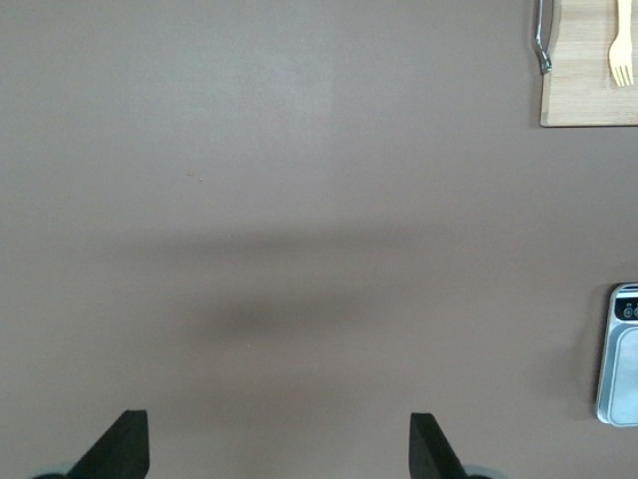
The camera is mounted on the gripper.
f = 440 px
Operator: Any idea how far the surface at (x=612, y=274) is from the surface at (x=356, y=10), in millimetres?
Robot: 468 millimetres
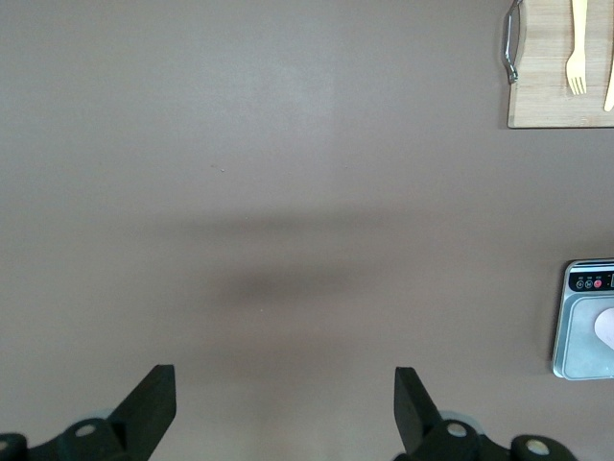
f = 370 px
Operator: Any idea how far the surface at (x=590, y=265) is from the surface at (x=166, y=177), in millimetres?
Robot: 649 millimetres
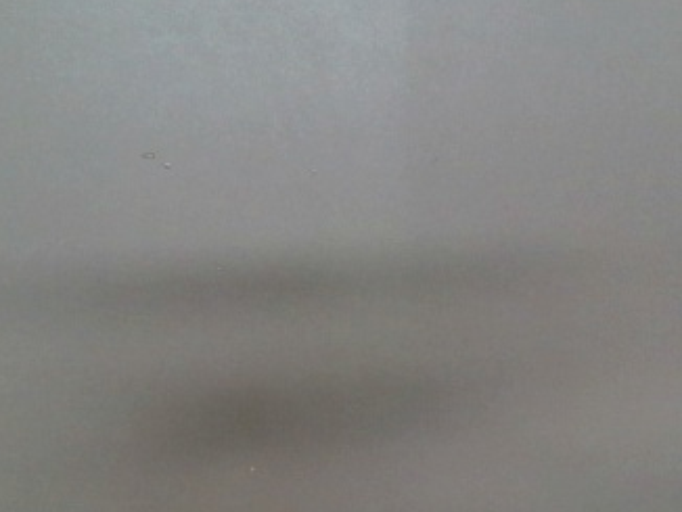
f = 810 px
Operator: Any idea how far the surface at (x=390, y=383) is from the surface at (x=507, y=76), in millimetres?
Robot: 219 millimetres
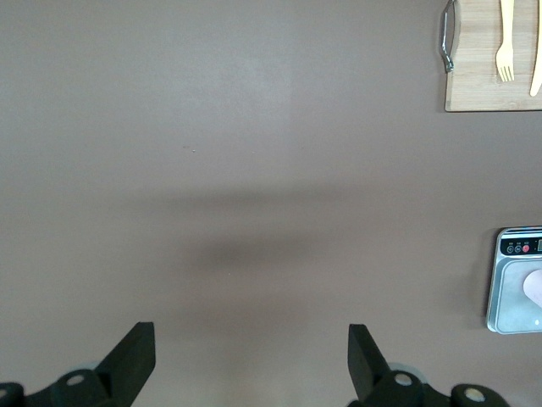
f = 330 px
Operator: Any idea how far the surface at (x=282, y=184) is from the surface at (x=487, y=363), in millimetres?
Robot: 550 millimetres
